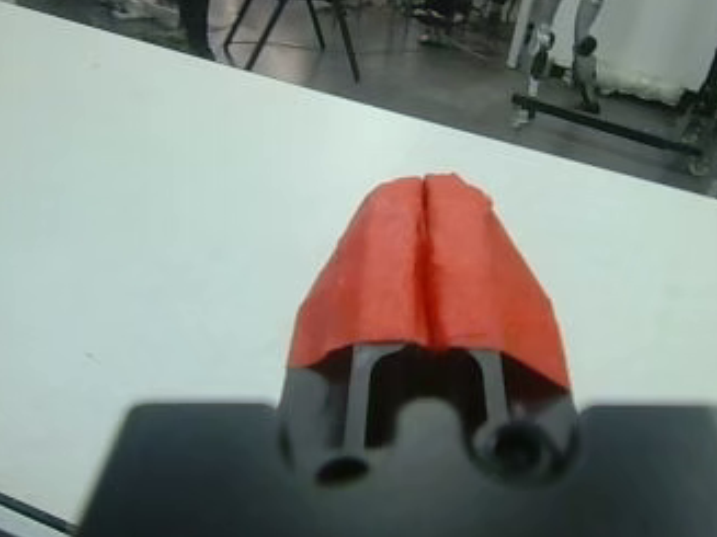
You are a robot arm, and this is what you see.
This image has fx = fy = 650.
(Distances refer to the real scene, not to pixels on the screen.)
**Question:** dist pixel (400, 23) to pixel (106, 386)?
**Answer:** 4223 mm

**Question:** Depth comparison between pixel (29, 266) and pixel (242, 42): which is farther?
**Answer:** Pixel (242, 42)

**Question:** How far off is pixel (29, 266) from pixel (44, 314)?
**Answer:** 49 mm

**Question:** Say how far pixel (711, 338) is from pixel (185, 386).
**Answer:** 315 mm

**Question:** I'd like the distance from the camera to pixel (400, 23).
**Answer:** 4190 mm

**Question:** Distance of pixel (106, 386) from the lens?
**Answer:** 321 mm

